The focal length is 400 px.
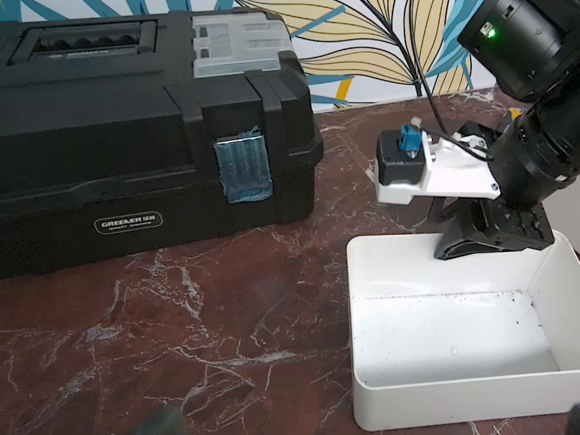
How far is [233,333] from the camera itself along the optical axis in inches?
16.60

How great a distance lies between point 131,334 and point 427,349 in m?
0.29

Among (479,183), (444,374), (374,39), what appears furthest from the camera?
(374,39)

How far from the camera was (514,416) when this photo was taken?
329 mm

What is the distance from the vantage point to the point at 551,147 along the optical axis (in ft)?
0.79

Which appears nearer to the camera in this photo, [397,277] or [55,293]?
[397,277]

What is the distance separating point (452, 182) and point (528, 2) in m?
0.12

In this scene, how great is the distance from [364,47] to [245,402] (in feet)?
1.67

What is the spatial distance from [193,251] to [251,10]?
0.884 feet

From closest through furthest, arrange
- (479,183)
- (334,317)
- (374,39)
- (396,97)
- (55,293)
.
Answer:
(479,183) < (334,317) < (55,293) < (374,39) < (396,97)

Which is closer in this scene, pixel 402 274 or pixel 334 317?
pixel 402 274

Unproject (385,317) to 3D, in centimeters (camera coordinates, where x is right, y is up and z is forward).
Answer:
(10.1, -9.7, 40.7)

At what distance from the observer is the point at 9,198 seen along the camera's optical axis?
0.40 meters

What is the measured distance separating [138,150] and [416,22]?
0.47 m

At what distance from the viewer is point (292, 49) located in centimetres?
41.6

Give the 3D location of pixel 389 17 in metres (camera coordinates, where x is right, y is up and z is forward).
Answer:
(0.160, 0.299, 0.602)

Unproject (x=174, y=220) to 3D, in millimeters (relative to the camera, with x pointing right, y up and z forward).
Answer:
(-116, -1, 463)

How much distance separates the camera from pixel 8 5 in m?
0.54

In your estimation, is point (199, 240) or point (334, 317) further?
point (199, 240)

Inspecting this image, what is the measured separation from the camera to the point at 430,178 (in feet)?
0.88

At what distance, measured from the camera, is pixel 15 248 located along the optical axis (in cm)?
45.3

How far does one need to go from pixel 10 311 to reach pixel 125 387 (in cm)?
15.3

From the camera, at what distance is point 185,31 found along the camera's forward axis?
0.45 metres
